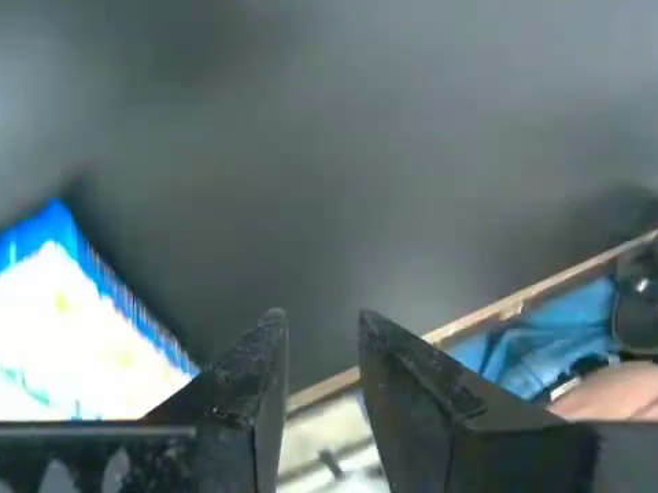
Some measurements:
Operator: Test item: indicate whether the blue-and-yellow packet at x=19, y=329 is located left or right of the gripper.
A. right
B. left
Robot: B. left
